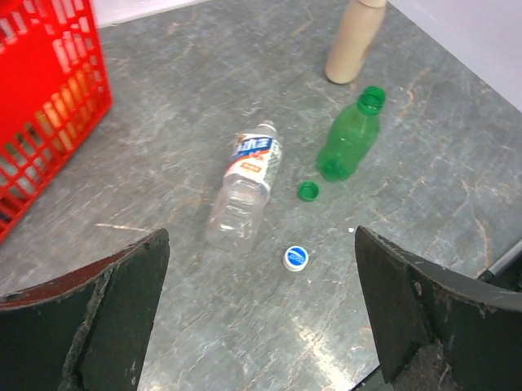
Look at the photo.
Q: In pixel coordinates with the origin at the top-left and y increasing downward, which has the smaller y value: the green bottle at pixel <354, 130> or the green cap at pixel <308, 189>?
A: the green bottle
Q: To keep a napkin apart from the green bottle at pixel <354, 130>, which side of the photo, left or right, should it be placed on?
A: left
